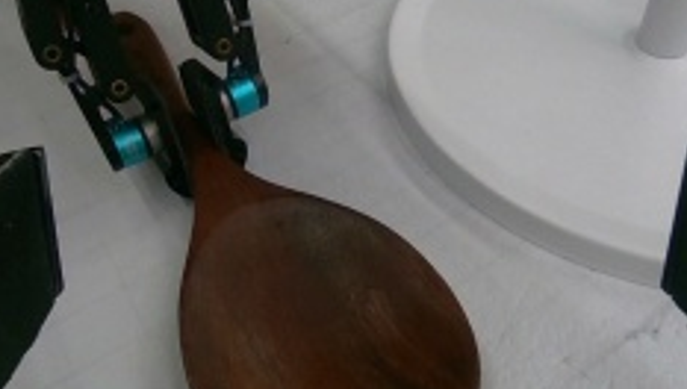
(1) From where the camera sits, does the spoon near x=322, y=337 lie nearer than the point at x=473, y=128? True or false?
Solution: true
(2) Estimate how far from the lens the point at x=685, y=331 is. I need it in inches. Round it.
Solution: 7
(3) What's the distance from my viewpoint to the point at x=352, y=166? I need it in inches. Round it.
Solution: 9
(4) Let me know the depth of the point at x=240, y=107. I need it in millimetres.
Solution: 215
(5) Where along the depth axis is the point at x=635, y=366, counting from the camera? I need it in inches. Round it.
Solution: 7
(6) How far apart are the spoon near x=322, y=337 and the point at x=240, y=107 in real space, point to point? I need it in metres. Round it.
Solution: 0.09
